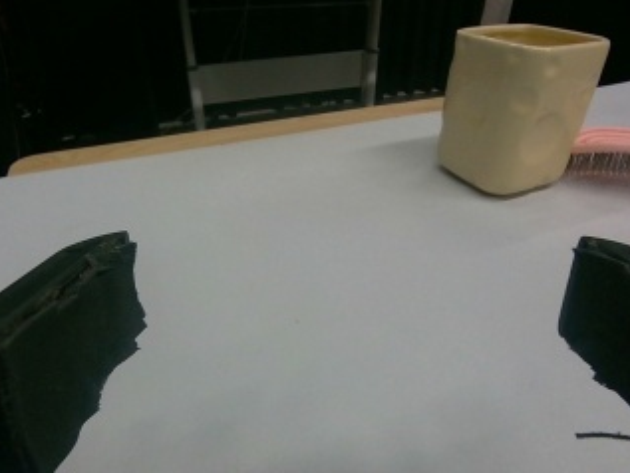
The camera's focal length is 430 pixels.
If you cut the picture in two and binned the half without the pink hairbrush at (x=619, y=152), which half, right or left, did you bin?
left
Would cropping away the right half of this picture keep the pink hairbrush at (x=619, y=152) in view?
no
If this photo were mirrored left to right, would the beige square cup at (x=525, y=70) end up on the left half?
yes
